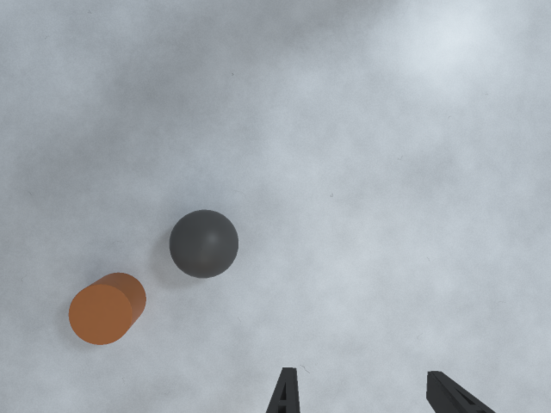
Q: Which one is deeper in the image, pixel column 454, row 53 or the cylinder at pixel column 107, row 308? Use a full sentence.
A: Given the cylinder at pixel column 107, row 308 and pixel column 454, row 53, the farther one from the lens is pixel column 454, row 53.
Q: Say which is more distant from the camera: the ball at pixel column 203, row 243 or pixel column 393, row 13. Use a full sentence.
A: Between the ball at pixel column 203, row 243 and pixel column 393, row 13, the object deeper in the scene is pixel column 393, row 13.
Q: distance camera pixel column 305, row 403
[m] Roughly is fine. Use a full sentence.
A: Pixel column 305, row 403 lies at roughly 0.27 meters from the camera.
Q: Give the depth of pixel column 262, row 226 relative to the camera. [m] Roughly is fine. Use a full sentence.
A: Relative to the camera, pixel column 262, row 226 sits at a depth of 0.26 meters.
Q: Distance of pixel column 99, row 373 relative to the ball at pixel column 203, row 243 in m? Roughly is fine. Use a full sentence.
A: A string stretched from the ball at pixel column 203, row 243 to pixel column 99, row 373 would measure 0.13 meters.
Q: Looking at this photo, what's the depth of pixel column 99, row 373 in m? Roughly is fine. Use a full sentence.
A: Along the camera's viewing axis, pixel column 99, row 373 is 0.26 meters out.
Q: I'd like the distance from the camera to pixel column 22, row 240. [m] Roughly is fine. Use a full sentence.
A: The picture puts pixel column 22, row 240 at a depth of 0.25 meters.
